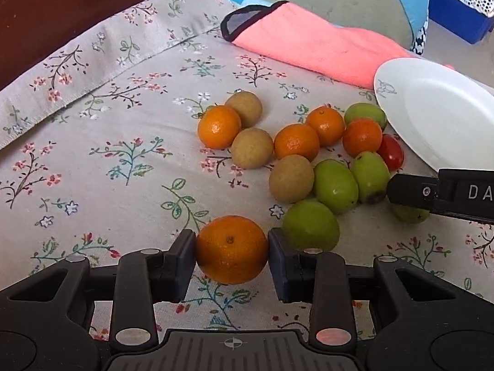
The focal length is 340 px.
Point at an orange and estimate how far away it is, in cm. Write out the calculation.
Location: (230, 246)
Opposite edges: (231, 216), (231, 284)
Size in the image = 284 - 216 = 68 px
Physical size ≈ 2.9 cm
Depth = focal length · physical size / size in the image = 340 · 2.9 / 68 = 14.5 cm
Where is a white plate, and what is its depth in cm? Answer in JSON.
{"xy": [441, 113], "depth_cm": 30.4}
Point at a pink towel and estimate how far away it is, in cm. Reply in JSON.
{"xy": [283, 32], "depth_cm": 34.0}
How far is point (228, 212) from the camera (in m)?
0.210
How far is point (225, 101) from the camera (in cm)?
25.7
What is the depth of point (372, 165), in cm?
21.7
